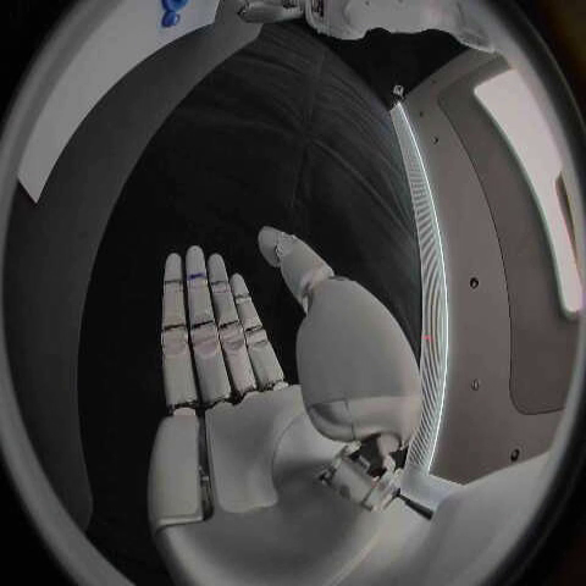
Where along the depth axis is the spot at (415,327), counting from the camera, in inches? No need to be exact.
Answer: 40 inches from the camera.
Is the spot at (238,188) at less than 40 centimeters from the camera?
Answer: no
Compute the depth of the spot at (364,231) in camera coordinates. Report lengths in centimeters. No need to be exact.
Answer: Close to 86 centimeters.
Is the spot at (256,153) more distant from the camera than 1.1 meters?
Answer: no
